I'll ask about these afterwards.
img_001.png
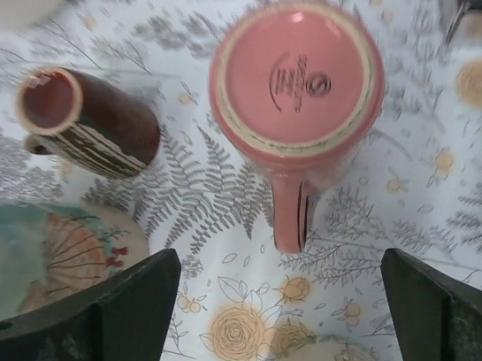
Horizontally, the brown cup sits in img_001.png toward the left.
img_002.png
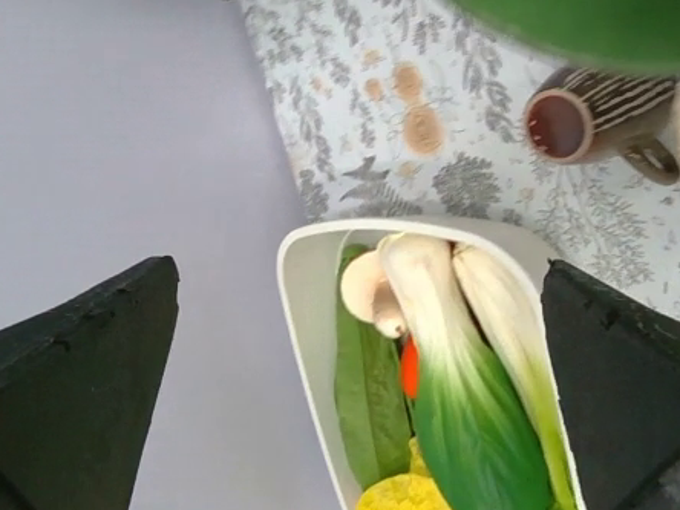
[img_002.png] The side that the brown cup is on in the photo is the right.
